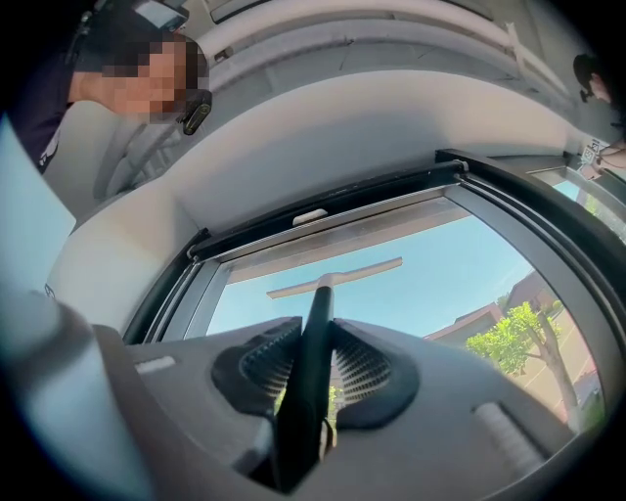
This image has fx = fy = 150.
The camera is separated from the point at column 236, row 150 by 33 centimeters.
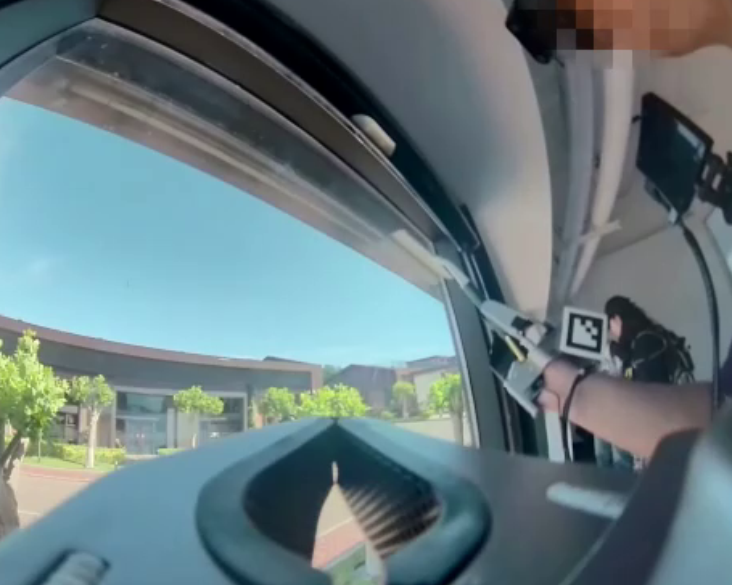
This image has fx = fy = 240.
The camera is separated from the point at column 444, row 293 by 58 centimeters.
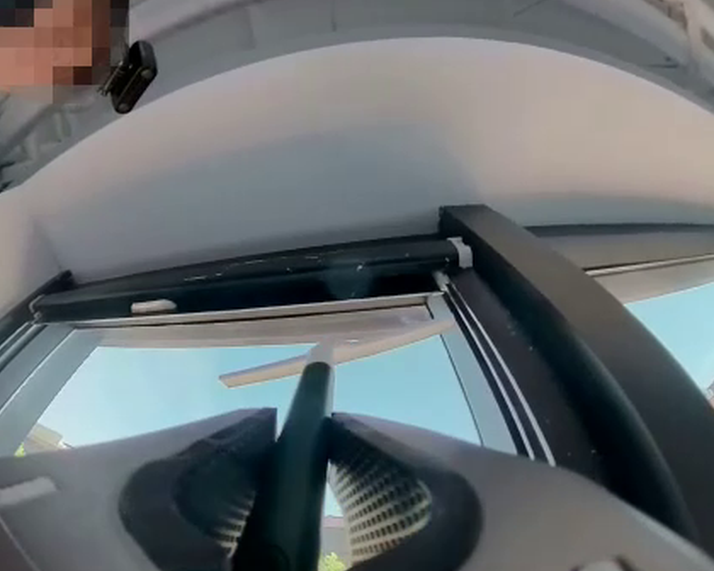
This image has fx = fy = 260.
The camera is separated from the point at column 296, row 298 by 29 centimeters.
